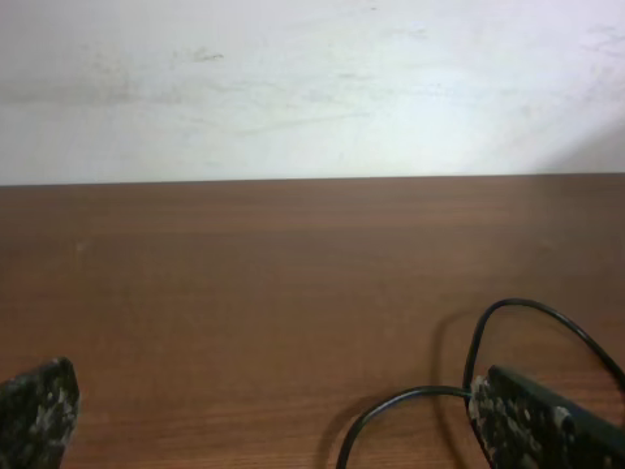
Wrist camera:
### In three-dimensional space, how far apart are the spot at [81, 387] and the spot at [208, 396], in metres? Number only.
0.092

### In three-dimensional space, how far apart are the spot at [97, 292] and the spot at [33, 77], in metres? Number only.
0.328

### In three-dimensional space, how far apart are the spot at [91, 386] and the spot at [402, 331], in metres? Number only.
0.244

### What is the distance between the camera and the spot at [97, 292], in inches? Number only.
14.9

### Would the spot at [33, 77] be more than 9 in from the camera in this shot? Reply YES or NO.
YES.

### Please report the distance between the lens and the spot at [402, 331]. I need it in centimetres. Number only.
35.8

